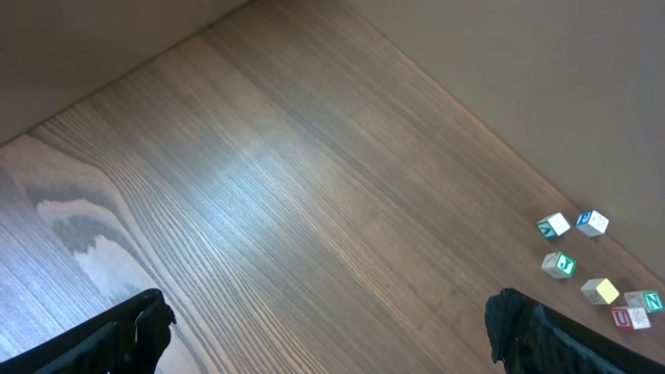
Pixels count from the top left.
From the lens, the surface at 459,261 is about 0.54 m away.
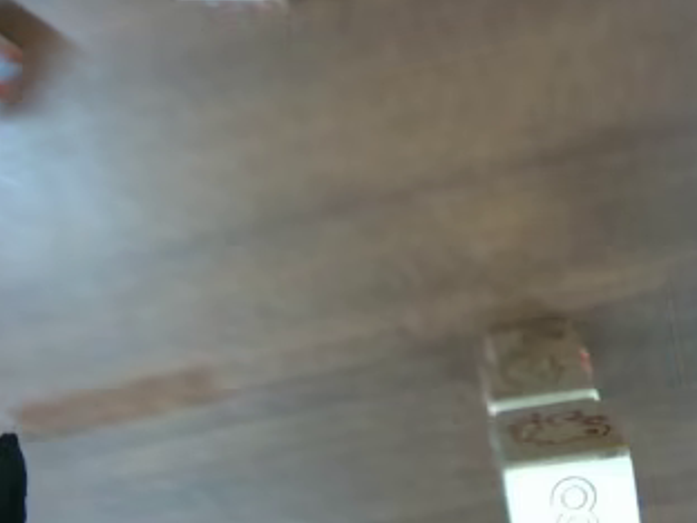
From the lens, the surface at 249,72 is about 0.25 m away.
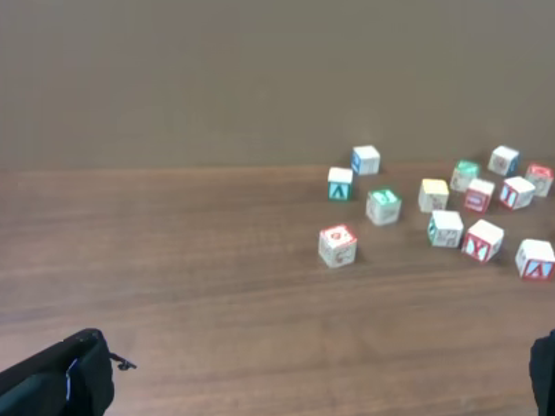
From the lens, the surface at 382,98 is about 0.60 m away.
